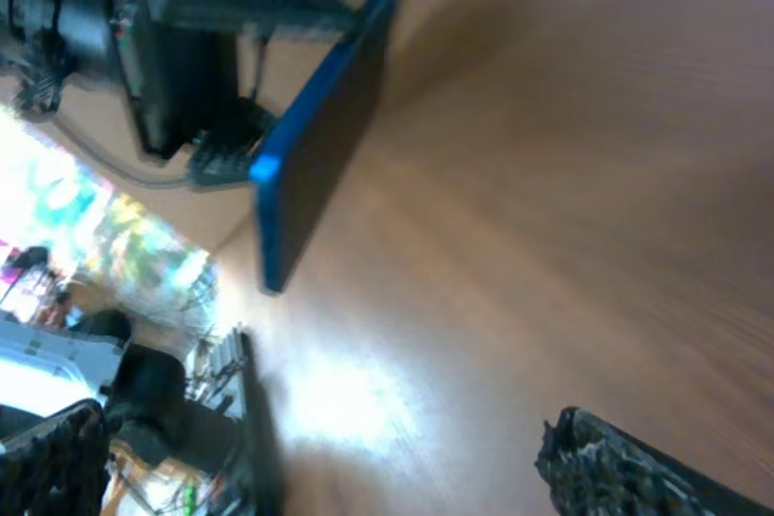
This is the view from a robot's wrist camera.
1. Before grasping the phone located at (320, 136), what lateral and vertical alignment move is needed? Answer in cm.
0.6cm to the left / 3.8cm up
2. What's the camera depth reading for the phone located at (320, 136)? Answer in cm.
About 18.0cm
